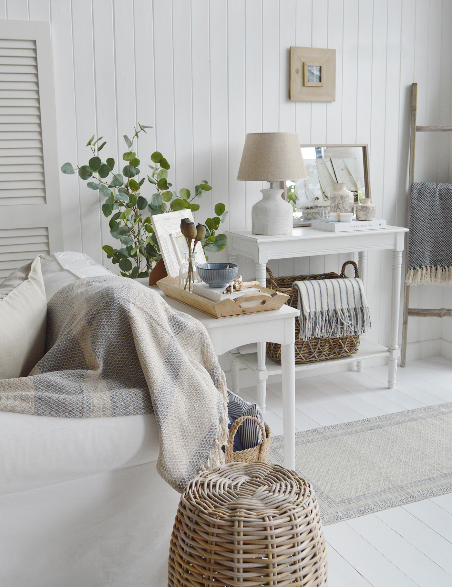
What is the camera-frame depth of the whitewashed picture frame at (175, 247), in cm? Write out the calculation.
Edge pixels: (158, 214), (177, 276)
True size across the line of sight ≈ 23.2 cm
Apparent size = √((177 − 158)² + (276 − 214)²) = 65 px
Focal length ≈ 550 px
Depth = focal length × true size / apparent size = 550 × 23.2 / 65 = 196.3 cm
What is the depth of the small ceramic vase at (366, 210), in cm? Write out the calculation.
Edge pixels: (366, 197), (366, 220)
True size across the line of sight ≈ 11.8 cm
Apparent size = 220 − 197 = 23 px
Depth = focal length × true size / apparent size = 550 × 11.8 / 23 = 282.2 cm
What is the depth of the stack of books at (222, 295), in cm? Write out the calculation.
Edge pixels: (193, 286), (260, 292)
True size across the line of sight ≈ 20.8 cm
Apparent size = √((260 − 193)² + (292 − 286)²) = 67 px
Depth = focal length × true size / apparent size = 550 × 20.8 / 67 = 170.7 cm
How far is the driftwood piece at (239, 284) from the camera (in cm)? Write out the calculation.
Edge pixels: (222, 292), (259, 282)
True size across the line of sight ≈ 11.9 cm
Apparent size = √((259 − 222)² + (292 − 282)²) = 38 px
Depth = focal length × true size / apparent size = 550 × 11.9 / 38 = 172.2 cm
